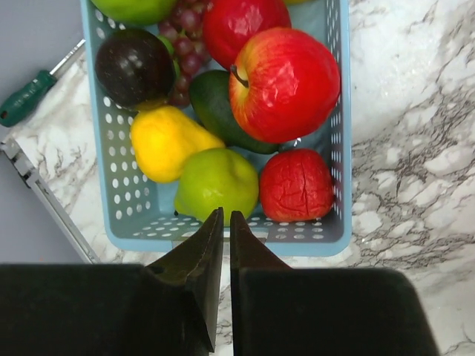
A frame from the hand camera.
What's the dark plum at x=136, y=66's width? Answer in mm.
I'd put it at 62 mm.

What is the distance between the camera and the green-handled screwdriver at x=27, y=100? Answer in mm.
About 346 mm from the camera.

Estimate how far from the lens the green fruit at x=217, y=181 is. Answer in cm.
It's roughly 23.9 cm from the lens.

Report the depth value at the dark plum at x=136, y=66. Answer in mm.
Looks like 226 mm.

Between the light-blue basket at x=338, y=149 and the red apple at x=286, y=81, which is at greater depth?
The light-blue basket is more distant.

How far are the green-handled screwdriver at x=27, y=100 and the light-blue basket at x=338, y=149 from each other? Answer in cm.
Roughly 36.1 cm.

